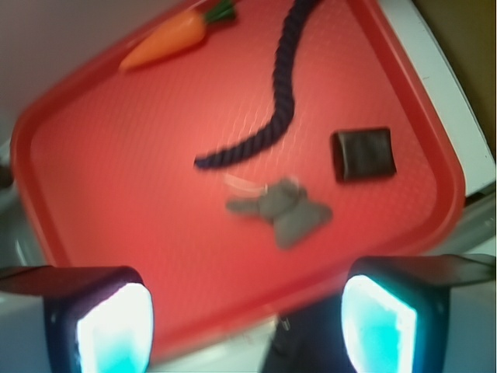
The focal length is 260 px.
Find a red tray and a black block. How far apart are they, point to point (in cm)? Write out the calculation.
Red tray: pixel (93, 194), depth ≈ 27.2 cm
Black block: pixel (363, 155), depth ≈ 21.7 cm
Offset in the image plane ≈ 26.6 cm
Depth offset = 27.2 - 21.7 = 5.5 cm
Straight-line distance = √(offset in the image plane² + depth offset²) = √(26.6² + 5.5²) = 27.2 cm
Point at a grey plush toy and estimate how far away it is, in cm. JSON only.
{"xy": [283, 209], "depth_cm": 21.7}
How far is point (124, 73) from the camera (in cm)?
26.0
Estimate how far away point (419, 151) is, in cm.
22.5
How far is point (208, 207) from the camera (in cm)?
25.4
